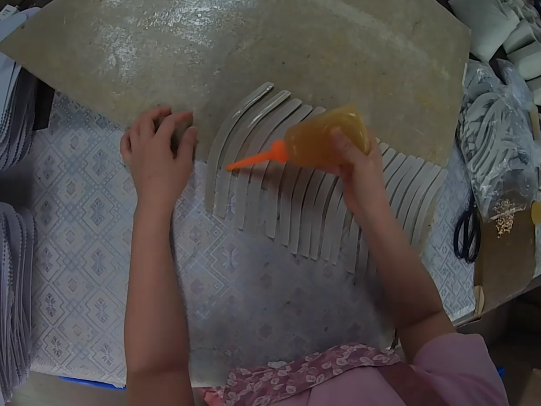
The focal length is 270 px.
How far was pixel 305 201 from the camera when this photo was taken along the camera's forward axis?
0.392 meters

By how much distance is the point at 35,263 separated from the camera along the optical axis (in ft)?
0.956

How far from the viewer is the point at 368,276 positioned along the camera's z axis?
0.413 metres

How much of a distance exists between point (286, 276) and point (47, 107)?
18.38 inches

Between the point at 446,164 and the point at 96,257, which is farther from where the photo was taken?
the point at 446,164

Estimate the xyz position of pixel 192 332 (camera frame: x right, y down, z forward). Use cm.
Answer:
(-10.5, 18.5, 34.4)

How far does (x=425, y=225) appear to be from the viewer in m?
0.442

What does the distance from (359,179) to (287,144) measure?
0.100m

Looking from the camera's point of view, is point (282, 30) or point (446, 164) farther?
point (446, 164)

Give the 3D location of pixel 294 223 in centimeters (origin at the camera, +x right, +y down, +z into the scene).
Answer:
(3.5, 2.9, 38.6)

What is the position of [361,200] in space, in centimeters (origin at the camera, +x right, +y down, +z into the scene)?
(11.3, -0.3, 32.5)

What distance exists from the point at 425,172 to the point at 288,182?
0.271 meters

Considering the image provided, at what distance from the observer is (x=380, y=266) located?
1.196 ft

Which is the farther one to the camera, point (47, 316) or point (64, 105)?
point (64, 105)

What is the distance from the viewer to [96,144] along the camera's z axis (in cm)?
33.4

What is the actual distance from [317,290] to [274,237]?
0.344ft

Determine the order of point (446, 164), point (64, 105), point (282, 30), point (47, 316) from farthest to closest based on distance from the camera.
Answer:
point (446, 164) > point (282, 30) > point (64, 105) > point (47, 316)

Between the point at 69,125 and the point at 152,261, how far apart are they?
261mm

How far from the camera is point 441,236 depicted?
1.524 feet

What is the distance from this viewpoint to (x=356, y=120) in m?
0.307

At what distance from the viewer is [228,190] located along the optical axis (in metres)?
0.371

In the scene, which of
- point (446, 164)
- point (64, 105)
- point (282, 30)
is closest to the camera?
point (64, 105)

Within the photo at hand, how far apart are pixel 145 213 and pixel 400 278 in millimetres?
360
